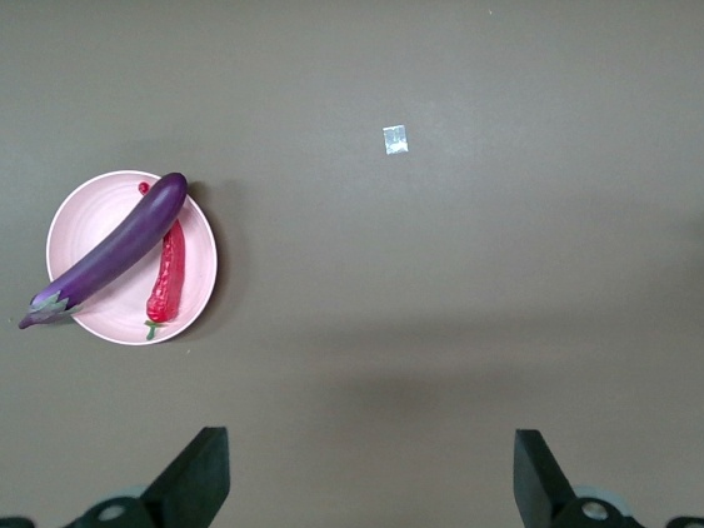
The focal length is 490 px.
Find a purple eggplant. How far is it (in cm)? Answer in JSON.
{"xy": [154, 215], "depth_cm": 50.7}
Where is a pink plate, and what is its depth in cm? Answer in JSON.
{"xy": [115, 315], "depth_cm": 57.2}
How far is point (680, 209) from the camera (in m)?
0.534
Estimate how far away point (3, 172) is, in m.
0.571
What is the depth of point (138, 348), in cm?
58.0
